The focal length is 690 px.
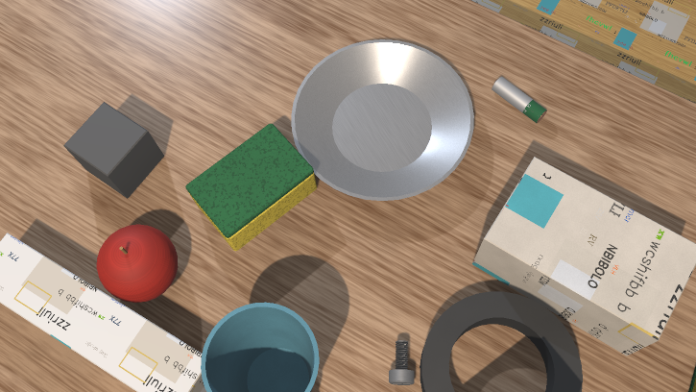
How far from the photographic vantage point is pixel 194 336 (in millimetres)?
538

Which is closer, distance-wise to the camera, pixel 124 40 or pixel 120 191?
pixel 120 191

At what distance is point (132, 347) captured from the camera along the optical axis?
497 mm

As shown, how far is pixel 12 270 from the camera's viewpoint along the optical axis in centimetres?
52.3

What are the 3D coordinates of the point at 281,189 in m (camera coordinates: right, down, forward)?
(-0.052, -0.005, 0.540)

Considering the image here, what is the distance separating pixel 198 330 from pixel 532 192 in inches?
10.94

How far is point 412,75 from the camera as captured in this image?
2.000 ft

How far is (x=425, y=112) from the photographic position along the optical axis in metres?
0.602

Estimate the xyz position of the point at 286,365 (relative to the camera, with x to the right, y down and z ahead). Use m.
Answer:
(-0.047, 0.129, 0.523)

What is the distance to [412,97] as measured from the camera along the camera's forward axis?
60.8 cm

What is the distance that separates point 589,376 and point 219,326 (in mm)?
280

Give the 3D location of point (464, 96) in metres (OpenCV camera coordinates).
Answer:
(0.099, -0.085, 0.587)

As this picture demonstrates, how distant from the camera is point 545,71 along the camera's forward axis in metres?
0.618

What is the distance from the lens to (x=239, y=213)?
1.751 feet

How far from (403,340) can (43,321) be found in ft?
0.879

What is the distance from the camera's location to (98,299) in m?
0.512

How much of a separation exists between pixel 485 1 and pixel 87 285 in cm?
111.6

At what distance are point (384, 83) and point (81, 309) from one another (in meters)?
0.314

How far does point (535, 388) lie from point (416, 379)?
3.51 inches
